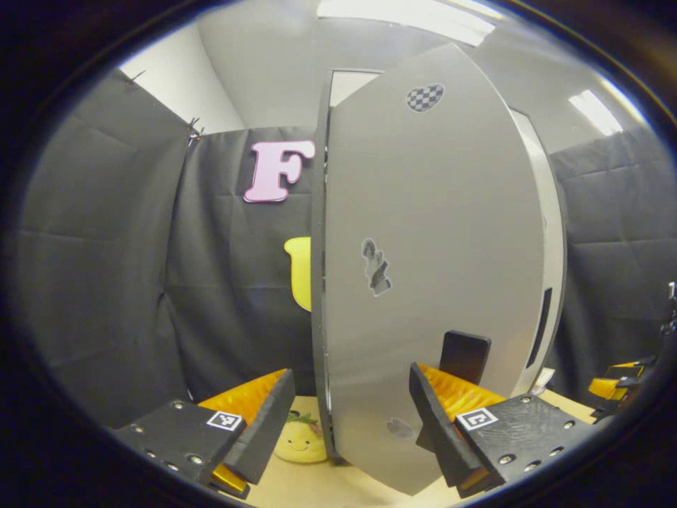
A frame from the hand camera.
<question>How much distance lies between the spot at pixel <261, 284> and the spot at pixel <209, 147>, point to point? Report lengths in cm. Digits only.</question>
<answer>82.5</answer>
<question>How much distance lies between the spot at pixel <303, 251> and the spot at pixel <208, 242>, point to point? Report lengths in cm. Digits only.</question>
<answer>41.2</answer>
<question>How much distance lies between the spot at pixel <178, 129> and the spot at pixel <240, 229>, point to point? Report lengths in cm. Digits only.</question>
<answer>77.6</answer>
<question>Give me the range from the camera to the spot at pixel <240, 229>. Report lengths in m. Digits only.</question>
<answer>0.852</answer>
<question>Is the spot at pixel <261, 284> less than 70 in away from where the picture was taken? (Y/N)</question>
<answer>Y</answer>
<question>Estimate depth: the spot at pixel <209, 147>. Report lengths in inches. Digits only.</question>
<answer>34.7</answer>
